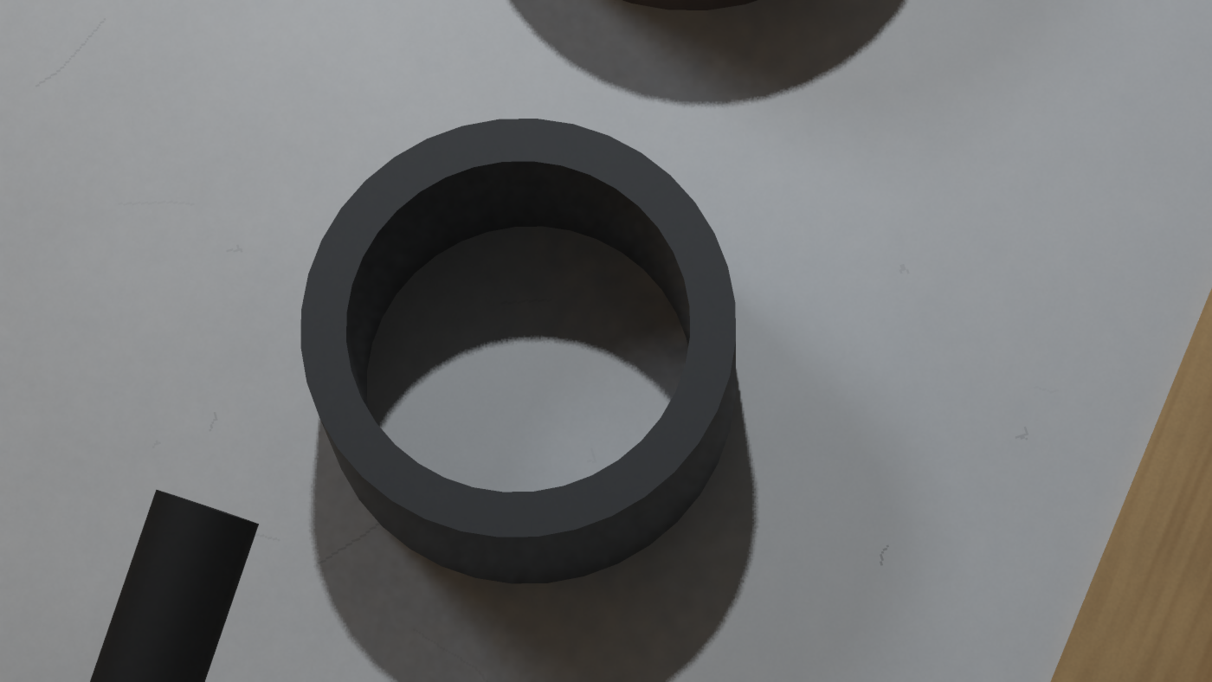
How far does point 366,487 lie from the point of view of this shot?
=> 81 centimetres
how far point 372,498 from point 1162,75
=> 21 centimetres
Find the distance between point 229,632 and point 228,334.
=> 7 centimetres
